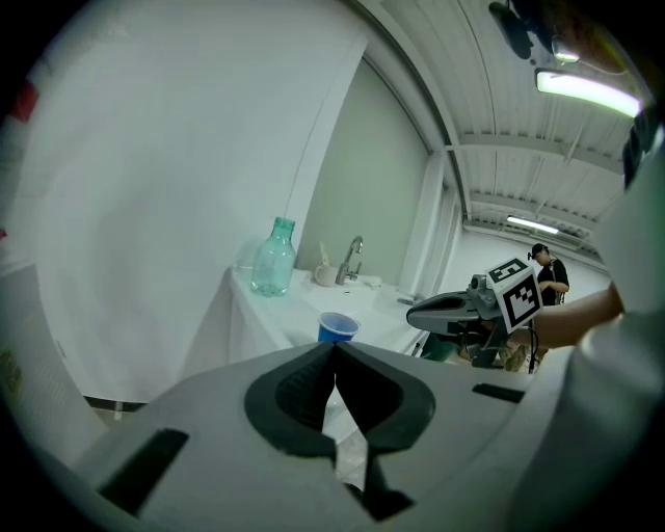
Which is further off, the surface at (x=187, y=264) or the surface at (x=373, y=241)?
the surface at (x=373, y=241)

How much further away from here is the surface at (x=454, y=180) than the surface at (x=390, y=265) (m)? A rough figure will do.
about 0.5 meters

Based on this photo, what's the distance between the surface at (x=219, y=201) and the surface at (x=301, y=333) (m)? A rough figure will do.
about 0.5 meters

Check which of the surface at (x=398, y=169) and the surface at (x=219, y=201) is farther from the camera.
the surface at (x=398, y=169)

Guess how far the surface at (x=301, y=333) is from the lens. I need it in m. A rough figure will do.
about 0.3 meters

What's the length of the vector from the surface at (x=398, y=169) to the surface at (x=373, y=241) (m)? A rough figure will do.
about 0.8 meters

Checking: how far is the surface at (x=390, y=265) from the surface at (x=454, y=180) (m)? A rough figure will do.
about 2.2 meters

